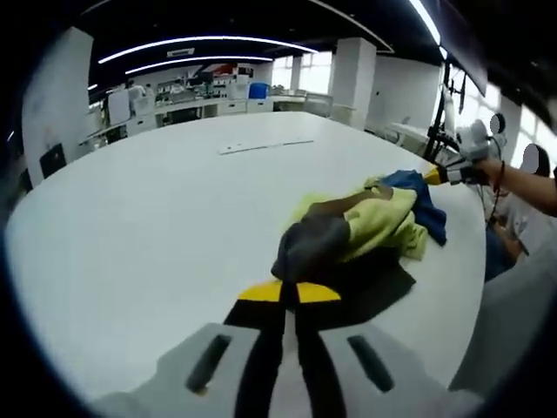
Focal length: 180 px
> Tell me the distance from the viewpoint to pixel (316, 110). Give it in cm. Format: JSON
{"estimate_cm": 248.9}
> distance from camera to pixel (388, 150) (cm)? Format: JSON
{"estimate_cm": 61.9}
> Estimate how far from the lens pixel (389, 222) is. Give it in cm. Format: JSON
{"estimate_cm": 16.9}
